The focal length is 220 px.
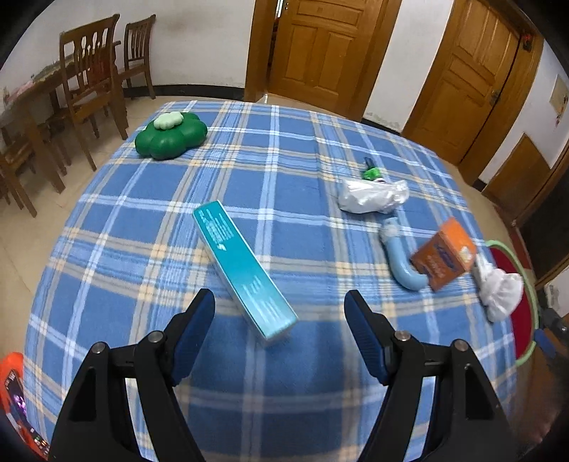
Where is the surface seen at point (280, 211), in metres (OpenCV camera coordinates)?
(-0.002, -0.022, 0.200)

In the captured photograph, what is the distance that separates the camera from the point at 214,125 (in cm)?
28.0

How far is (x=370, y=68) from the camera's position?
1141 millimetres

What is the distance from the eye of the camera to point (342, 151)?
0.282 metres

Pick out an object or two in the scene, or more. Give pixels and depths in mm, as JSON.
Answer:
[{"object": "teal box", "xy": [244, 270], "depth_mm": 117}]

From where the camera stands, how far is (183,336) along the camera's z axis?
7.3 centimetres

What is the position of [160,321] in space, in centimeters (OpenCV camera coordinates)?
(-8.6, 6.1, 12.8)

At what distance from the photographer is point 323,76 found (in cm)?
149.1

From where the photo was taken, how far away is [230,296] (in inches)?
5.79

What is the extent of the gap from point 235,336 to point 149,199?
0.505ft

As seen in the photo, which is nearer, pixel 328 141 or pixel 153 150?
pixel 153 150

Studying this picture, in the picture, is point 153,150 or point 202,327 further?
point 153,150

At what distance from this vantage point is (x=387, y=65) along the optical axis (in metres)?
1.068

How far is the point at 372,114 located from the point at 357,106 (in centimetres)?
14.0

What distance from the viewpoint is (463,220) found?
0.814 feet

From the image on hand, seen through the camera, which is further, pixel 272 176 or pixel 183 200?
pixel 272 176

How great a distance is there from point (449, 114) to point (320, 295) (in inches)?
87.30

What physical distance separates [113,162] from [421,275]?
37.1 centimetres
